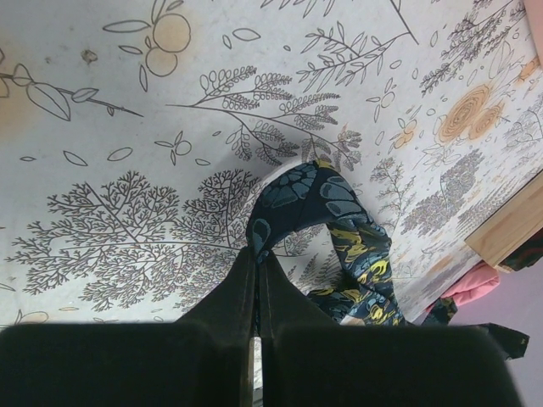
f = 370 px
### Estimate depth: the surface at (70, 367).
approximately 3.1 centimetres

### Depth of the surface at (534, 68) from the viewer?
approximately 23.2 centimetres

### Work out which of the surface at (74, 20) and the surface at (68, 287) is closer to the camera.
the surface at (74, 20)

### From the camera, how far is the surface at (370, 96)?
approximately 15.6 centimetres

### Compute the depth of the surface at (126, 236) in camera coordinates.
approximately 13.1 centimetres

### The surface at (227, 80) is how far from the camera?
approximately 11.0 centimetres

